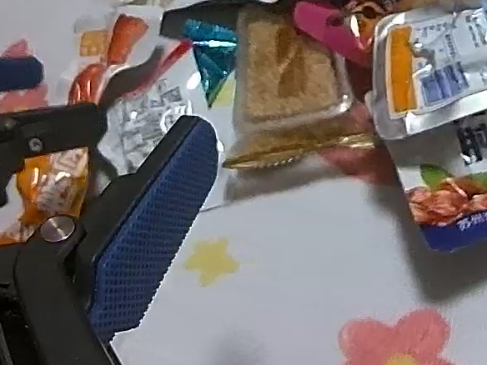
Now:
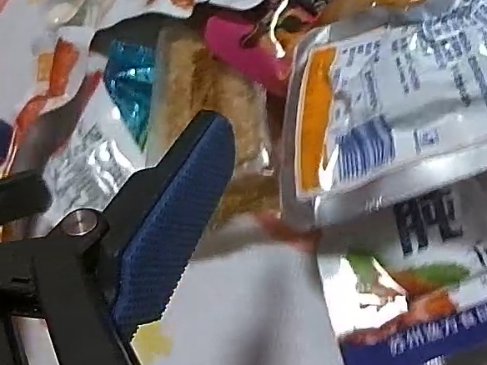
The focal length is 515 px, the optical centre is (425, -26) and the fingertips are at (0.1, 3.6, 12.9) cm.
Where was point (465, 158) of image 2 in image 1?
out of view
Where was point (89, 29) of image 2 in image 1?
[156, 9]
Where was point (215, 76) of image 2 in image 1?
[299, 47]
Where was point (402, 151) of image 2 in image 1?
[473, 84]
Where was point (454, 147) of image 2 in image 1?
out of view
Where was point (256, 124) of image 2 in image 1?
[338, 82]
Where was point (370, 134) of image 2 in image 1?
[448, 75]
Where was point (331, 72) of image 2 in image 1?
[411, 40]
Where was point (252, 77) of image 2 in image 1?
[333, 49]
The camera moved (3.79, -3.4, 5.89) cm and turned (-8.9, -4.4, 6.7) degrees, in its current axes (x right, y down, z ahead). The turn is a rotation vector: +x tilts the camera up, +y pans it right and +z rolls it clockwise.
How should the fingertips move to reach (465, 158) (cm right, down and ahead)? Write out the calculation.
Same point in image 1: out of view, so can't triangulate
Estimated depth ≈ 11.0 cm
Right of the camera ≈ 0.9 cm
Down from the camera ≈ 4.1 cm
From the fingertips = (right, down, depth) − fingertips = (0.9, 4.1, 11.0) − (0.1, 3.6, 12.9) = (0.8, 0.5, -1.9) cm
Would the fingertips close on that exact spot? yes
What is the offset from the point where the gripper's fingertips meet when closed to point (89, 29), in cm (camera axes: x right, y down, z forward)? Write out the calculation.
Same point in image 1: (156, 9)
Lens distortion: too large to triangulate
Estimated depth ≈ 21.6 cm
Right of the camera ≈ -16.7 cm
Down from the camera ≈ 2.8 cm
From the fingertips = (right, down, depth) − fingertips = (-16.7, 2.8, 21.6) − (0.1, 3.6, 12.9) = (-16.8, -0.8, 8.7) cm
Would the fingertips close on that exact spot? no
